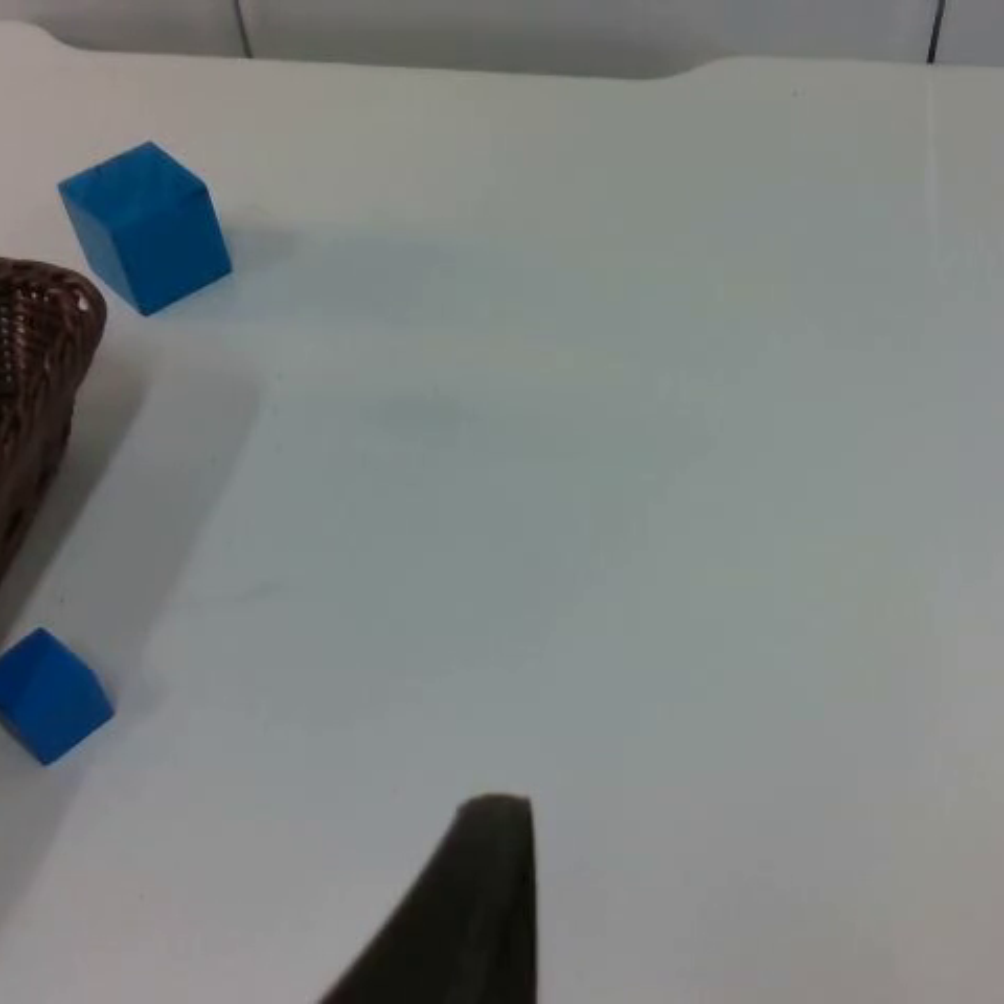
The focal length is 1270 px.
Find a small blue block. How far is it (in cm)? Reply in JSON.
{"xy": [44, 697], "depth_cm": 43.0}
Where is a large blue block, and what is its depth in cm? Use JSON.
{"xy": [143, 229], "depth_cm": 57.3}
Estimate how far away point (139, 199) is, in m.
0.57
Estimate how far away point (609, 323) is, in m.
0.59
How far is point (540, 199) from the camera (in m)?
0.66
